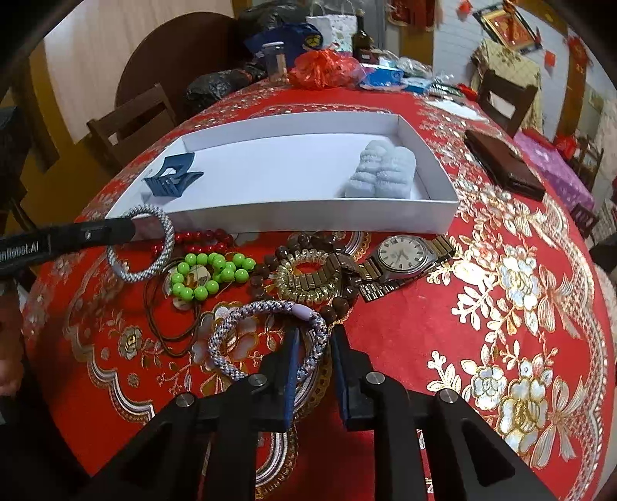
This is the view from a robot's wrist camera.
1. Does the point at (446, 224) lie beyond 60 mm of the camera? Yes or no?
Yes
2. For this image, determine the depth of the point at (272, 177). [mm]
The range from the camera to the point at (272, 177) is 230 mm.
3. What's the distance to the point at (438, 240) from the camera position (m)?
Measured from the camera, the point at (438, 240) is 0.154 m away.
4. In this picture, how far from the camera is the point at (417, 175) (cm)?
Along the camera's viewing axis, the point at (417, 175) is 21.6 cm out.
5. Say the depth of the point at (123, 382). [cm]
The camera sees the point at (123, 382) at a depth of 11.7 cm.
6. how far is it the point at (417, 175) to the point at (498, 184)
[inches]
Measured in 3D, the distance from the point at (417, 175) to the point at (498, 184) is 4.8 in.
